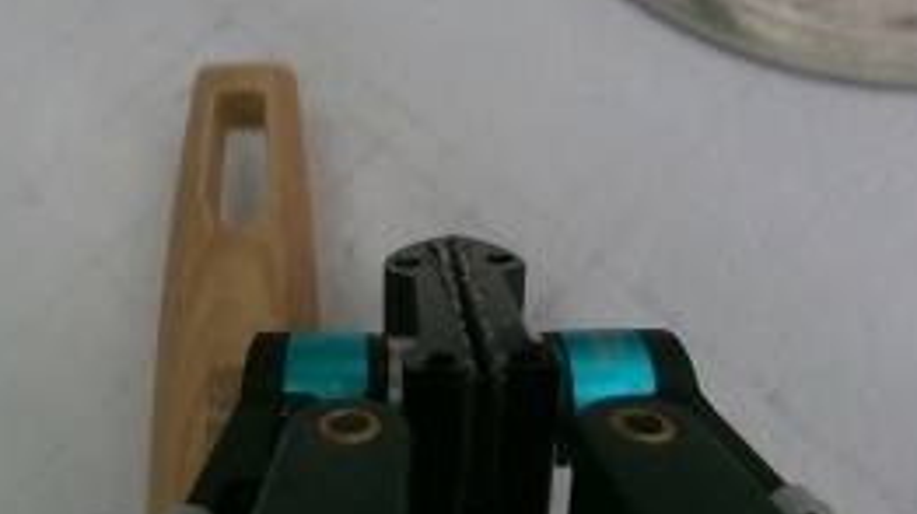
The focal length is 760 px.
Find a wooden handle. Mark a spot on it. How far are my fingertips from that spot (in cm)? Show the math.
Where the fingertips would meet: pixel (428, 319), depth ≈ 11.2 cm
Wooden handle: pixel (239, 267), depth ≈ 9.7 cm
Forward = object depth - fingertip depth = 9.7 - 11.2 = -1.5 cm
Right of the fingertips ≈ -2.5 cm
Down from the fingertips ≈ -0.8 cm
Straight-line distance = √(forward² + right² + down²) = √((-1.5)² + (-2.5)² + (-0.8)²) = 3.0 cm
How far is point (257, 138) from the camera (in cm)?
13.1
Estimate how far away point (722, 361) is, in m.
0.12
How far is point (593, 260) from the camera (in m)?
0.12
